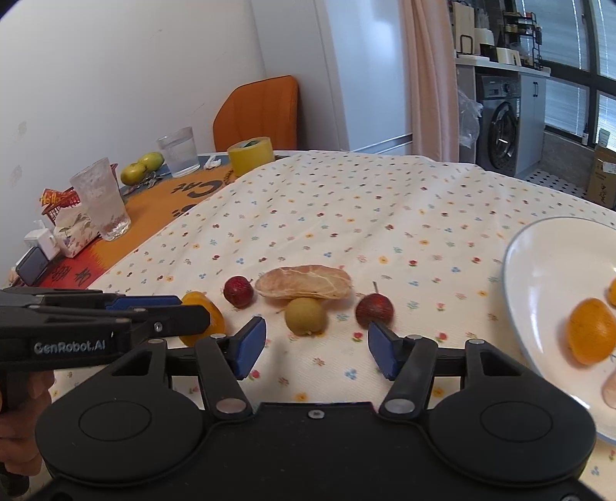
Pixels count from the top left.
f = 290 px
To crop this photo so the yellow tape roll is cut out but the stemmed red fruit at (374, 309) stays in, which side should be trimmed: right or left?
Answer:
Left
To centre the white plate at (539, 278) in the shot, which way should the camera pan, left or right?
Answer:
Right
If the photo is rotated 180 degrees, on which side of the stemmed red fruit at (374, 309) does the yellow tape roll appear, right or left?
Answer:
Right
